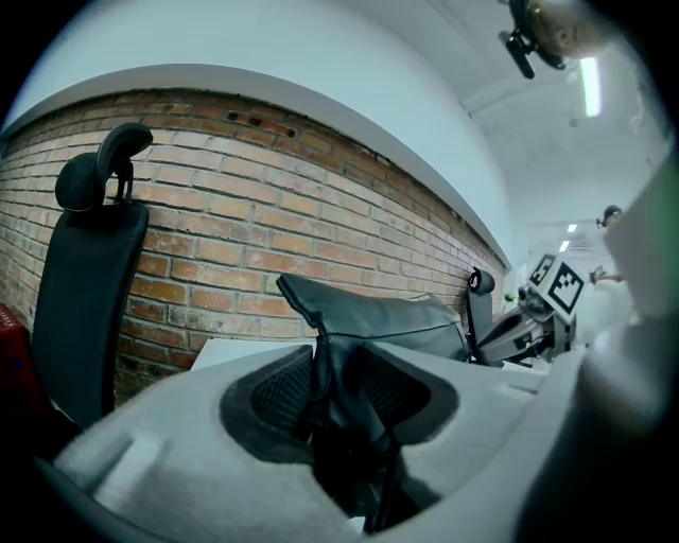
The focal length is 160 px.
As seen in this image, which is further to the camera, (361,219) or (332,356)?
(361,219)

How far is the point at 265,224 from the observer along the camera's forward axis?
390mm

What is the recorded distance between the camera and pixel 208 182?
0.314 m

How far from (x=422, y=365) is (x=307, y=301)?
3.00 inches

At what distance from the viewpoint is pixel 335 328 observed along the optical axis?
100 mm

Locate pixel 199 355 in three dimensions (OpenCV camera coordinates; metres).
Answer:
(-0.288, 0.180, 0.244)

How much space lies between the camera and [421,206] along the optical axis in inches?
27.12

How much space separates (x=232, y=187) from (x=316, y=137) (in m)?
0.317

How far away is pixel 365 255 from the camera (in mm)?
538

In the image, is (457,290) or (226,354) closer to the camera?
(226,354)

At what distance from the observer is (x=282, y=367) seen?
2.71 inches

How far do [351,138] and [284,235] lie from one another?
43.1cm

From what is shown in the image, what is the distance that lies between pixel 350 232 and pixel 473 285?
106.6 cm

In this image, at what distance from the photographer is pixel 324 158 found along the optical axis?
45.8 centimetres

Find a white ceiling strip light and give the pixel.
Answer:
(589,85)

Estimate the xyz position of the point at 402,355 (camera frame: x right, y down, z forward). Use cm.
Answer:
(3.4, 4.7, 7.8)

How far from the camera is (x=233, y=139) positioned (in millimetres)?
329

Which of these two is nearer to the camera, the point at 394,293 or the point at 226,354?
the point at 226,354
